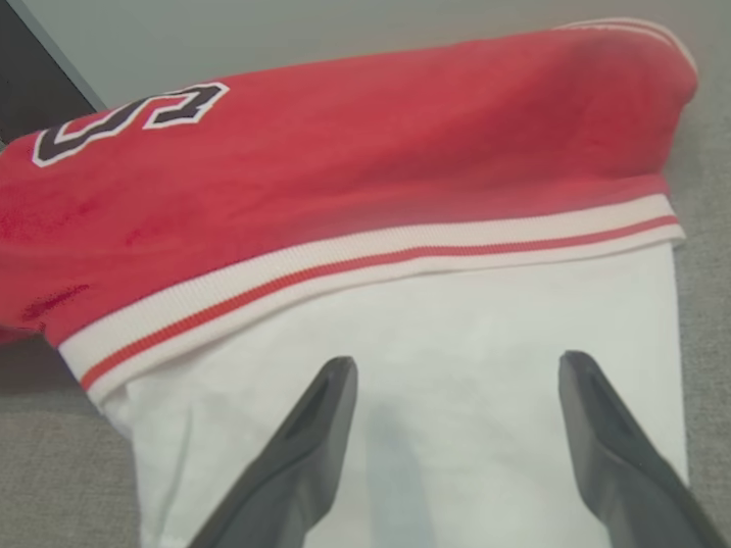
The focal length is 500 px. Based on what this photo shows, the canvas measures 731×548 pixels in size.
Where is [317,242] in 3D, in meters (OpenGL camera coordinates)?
(-0.012, 0.007, -0.130)

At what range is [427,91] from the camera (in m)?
0.143

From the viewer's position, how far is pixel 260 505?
72 mm

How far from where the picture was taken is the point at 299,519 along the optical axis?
2.97 inches

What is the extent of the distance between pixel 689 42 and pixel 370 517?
22.0 centimetres

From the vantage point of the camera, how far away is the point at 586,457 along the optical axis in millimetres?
77

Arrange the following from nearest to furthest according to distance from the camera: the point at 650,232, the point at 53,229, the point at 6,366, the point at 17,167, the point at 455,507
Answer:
the point at 455,507, the point at 650,232, the point at 53,229, the point at 17,167, the point at 6,366

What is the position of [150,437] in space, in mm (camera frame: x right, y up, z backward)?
(-46, -36, -114)

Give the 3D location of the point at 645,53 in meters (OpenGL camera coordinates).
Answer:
(0.072, 0.057, -0.127)

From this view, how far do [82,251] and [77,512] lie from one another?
77mm

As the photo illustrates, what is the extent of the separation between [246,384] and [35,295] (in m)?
0.059

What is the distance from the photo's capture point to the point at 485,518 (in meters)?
0.101

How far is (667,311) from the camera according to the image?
11.6 centimetres

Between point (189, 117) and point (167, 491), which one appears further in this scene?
point (189, 117)

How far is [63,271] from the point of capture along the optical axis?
13.8 centimetres

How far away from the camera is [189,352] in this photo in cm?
12.0

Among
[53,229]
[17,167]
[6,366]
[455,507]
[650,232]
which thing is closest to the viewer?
[455,507]

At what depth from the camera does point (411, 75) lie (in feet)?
0.495

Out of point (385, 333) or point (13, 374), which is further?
point (13, 374)

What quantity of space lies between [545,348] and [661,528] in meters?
0.060

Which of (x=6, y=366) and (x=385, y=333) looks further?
(x=6, y=366)

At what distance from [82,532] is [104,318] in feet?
0.234
